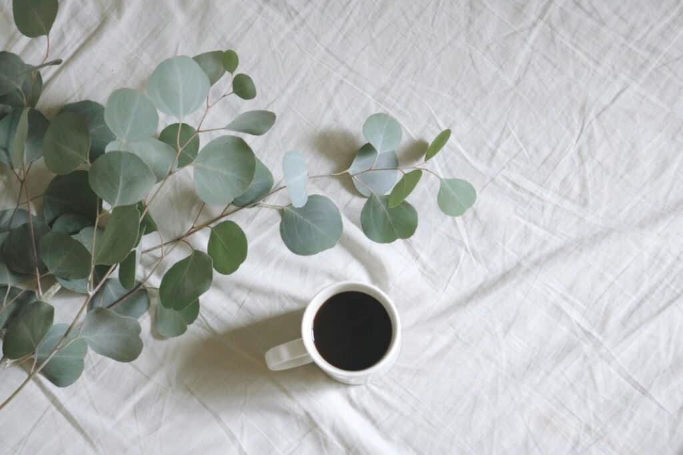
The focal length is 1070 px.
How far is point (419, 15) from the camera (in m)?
1.034
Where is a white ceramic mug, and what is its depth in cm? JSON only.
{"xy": [308, 345], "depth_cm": 90.8}
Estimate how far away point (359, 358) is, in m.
0.925
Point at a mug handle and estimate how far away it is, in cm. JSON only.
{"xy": [287, 355], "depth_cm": 91.6}
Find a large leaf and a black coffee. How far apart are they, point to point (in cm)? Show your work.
Large leaf: pixel (223, 170), depth ~ 86.3 cm
Black coffee: pixel (351, 331), depth ~ 92.8 cm
Difference in the image plane ~ 17.2 cm
Depth difference = 92.8 - 86.3 = 6.5 cm
Straight-line distance = sqrt(difference in the image plane**2 + depth difference**2) = sqrt(17.2**2 + 6.5**2) = 18.4 cm
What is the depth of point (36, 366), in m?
0.950
